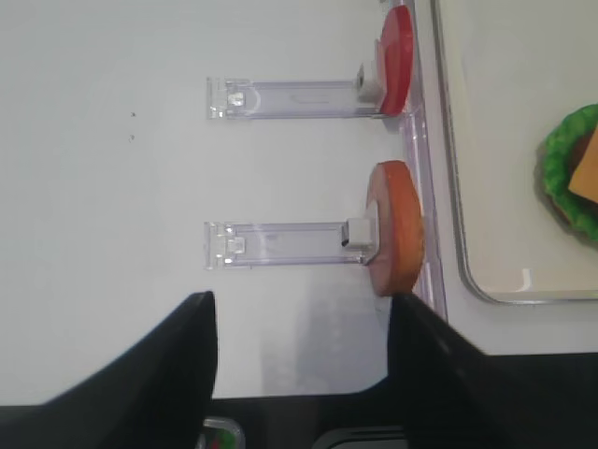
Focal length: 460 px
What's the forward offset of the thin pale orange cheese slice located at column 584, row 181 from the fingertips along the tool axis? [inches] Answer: Around 8.4 inches.
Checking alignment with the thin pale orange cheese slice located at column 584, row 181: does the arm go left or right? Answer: Right.
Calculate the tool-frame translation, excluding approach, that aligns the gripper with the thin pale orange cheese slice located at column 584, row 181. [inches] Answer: Right 8.2 inches and down 1.5 inches.
